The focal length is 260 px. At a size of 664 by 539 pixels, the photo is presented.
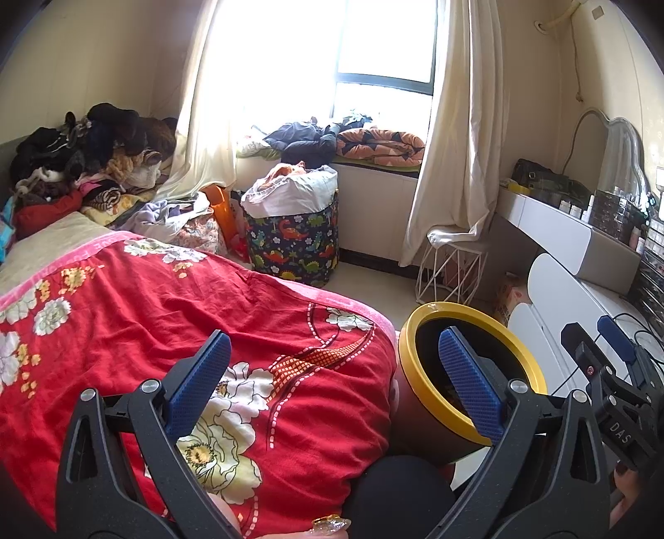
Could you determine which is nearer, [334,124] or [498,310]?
[498,310]

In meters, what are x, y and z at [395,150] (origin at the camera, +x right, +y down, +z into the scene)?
(0.373, -0.667, 1.365)

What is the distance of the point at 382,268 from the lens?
5.409ft

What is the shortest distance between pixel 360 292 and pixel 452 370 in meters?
1.351

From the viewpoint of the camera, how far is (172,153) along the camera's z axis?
1434 mm

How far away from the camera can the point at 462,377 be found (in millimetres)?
85

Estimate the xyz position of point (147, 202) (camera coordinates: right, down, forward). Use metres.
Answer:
(-1.159, -0.387, 1.274)

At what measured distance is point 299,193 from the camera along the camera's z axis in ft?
3.810

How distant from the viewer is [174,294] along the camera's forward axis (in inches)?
15.03

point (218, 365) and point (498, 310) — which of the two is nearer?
point (218, 365)

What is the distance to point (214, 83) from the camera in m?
1.292

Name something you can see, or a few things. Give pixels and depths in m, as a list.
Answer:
- red floral bedspread (145,323): 0.303 m

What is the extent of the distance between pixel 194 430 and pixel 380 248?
1.522 metres

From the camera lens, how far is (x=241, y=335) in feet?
1.071

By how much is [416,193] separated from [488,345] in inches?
40.11

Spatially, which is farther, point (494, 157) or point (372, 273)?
point (372, 273)

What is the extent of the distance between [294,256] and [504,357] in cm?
108.0

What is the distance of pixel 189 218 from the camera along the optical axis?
124.6 centimetres
